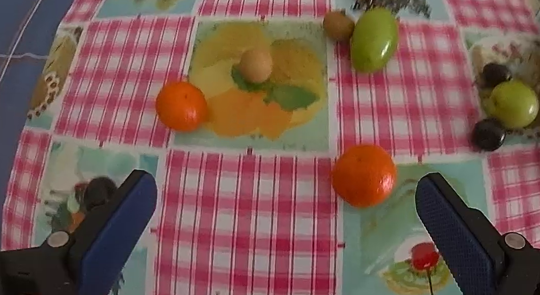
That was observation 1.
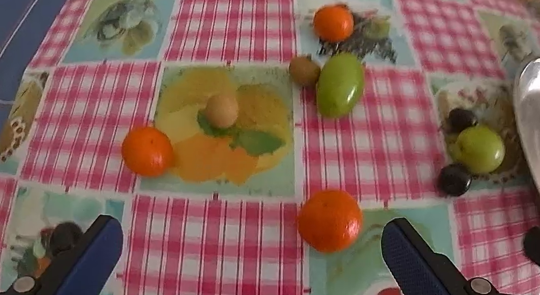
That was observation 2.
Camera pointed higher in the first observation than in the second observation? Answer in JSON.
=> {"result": "no"}
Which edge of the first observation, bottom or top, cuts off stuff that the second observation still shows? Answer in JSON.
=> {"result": "top"}
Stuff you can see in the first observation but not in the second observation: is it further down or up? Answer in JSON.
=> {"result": "down"}
